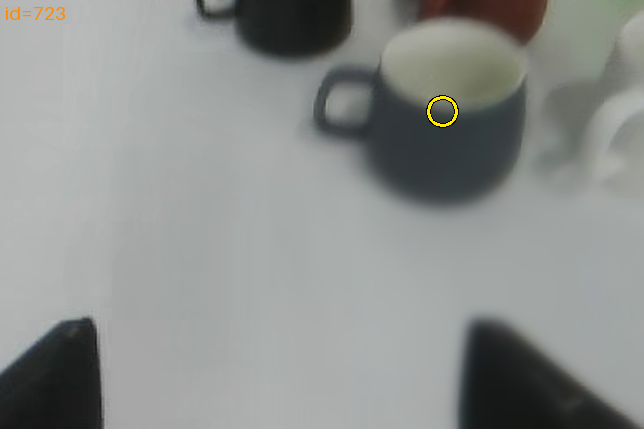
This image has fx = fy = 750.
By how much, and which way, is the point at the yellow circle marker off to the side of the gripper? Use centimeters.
Right by 9.0cm.

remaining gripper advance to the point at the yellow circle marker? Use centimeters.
Roughly 27.4cm.

